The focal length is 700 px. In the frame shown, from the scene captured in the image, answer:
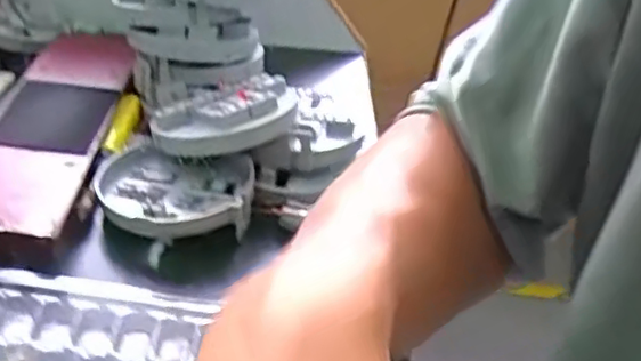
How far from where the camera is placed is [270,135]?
18.79 inches

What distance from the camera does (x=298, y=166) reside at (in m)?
0.497

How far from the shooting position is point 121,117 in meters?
0.539

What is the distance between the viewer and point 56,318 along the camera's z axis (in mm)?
369

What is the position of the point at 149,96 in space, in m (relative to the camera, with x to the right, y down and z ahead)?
(-0.138, -0.067, 0.558)

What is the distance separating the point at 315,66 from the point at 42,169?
337mm

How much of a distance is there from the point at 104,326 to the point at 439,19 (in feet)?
4.221

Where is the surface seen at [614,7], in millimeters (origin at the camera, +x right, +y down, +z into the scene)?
(97, -57, 266)

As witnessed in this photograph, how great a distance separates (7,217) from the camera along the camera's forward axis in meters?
0.403

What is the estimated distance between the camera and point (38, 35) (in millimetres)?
627

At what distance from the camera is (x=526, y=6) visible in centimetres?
30.7

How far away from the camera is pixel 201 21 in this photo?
535mm

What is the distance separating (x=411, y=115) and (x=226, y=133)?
0.476ft

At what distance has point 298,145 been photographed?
496mm

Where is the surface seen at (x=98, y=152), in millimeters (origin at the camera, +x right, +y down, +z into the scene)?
(-158, -20, 486)

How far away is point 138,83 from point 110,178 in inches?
5.15

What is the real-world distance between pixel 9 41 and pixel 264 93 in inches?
10.62
